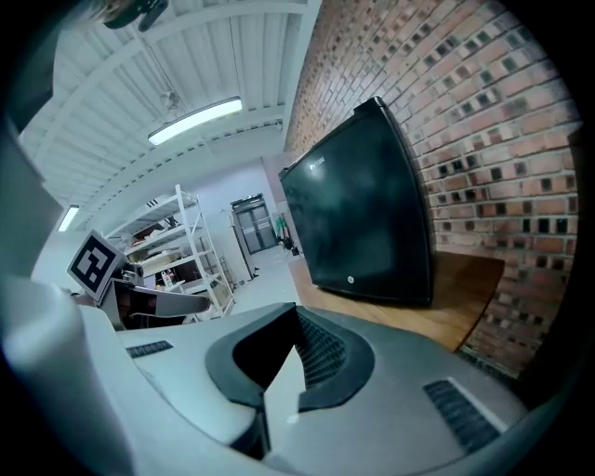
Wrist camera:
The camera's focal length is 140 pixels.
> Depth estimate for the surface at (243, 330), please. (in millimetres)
63 millimetres
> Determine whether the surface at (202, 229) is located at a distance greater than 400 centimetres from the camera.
no
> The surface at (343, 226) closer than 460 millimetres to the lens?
yes
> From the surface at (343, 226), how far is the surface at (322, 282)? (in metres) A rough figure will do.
0.25 metres
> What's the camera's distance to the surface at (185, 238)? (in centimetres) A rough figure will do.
211 centimetres
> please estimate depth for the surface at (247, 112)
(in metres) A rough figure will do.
1.77 metres
